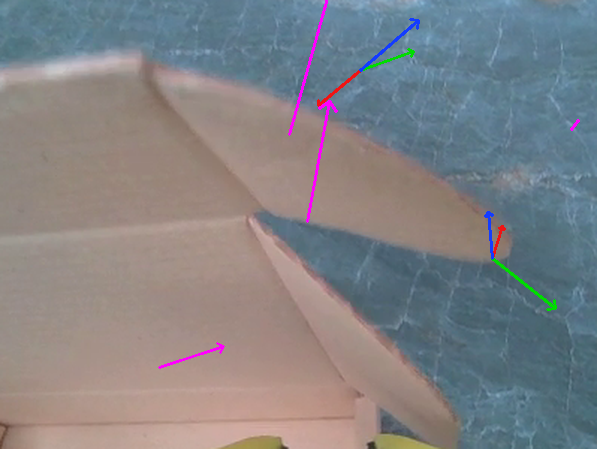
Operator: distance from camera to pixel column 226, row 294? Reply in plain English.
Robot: Maybe 11.1 cm.
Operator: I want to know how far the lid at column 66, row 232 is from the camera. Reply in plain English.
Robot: About 9.4 cm from the camera.
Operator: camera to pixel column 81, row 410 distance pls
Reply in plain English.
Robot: Somewhere near 19.8 cm.
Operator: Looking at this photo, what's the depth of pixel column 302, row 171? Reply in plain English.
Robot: About 7.7 cm.
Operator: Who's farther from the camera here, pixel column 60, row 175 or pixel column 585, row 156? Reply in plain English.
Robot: Pixel column 585, row 156 is the farther one.
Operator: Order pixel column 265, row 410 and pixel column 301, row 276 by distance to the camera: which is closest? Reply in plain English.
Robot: Pixel column 301, row 276 is closer to the camera.
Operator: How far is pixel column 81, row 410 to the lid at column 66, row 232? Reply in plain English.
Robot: I get 12.6 cm.
